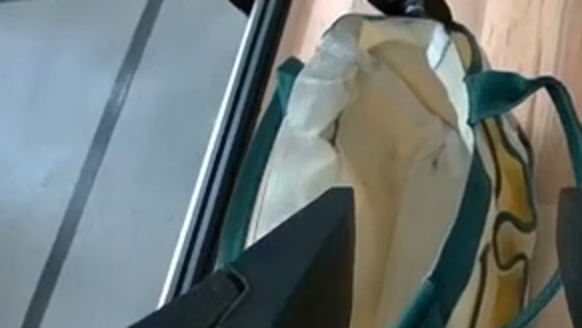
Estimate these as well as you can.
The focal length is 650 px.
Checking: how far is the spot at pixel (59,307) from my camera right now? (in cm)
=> 190.8 cm, roughly.
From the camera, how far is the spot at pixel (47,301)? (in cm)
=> Its depth is about 194.1 cm.
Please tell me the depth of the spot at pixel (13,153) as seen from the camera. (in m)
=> Looks like 2.305 m.
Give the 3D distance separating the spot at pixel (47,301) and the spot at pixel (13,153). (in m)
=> Looks like 0.600 m.
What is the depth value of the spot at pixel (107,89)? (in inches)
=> Estimated at 85.1 in.
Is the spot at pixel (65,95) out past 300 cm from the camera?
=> no
